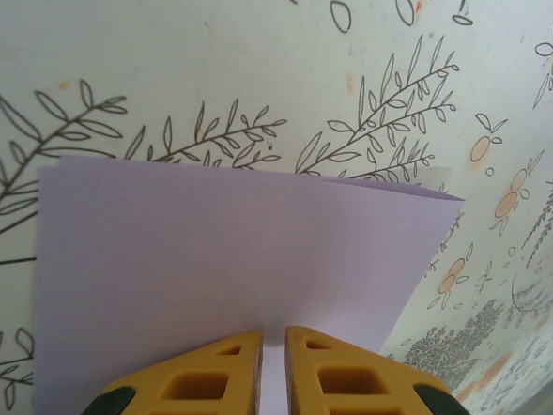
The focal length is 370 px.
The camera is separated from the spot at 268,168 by 69 mm.
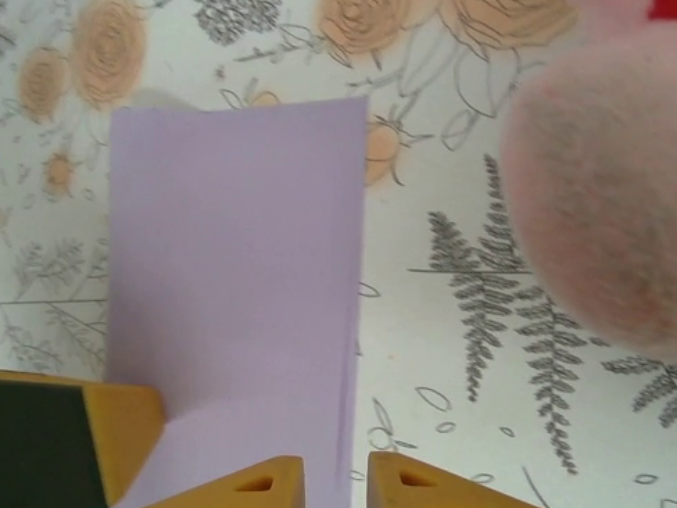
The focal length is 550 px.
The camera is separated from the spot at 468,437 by 140 mm.
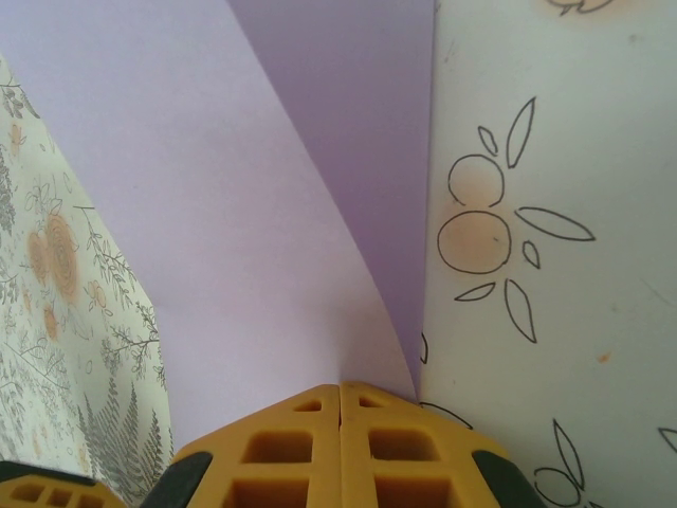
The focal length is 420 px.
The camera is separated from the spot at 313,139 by 82 mm.
